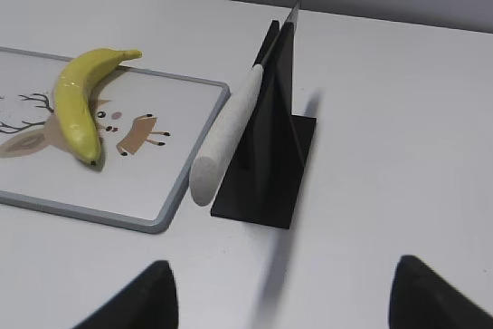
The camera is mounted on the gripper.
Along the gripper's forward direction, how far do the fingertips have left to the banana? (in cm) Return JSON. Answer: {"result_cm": 37.0}
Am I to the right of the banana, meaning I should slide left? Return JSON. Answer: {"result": true}
